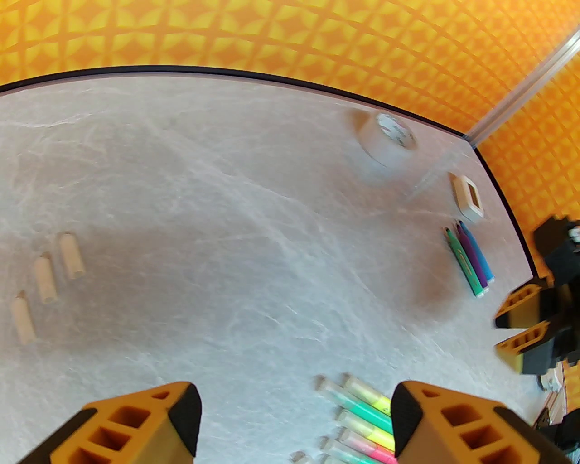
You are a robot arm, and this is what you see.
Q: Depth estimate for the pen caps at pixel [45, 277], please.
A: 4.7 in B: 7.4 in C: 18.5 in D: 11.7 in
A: B
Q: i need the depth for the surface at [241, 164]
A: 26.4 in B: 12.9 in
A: B
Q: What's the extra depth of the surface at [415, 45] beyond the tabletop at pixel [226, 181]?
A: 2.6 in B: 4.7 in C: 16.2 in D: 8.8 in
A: B
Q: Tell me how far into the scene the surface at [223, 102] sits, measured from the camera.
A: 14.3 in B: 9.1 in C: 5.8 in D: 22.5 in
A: A
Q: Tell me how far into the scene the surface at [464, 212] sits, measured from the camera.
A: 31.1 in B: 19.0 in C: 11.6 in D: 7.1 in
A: B
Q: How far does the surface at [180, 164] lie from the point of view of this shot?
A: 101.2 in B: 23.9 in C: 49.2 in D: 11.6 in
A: D
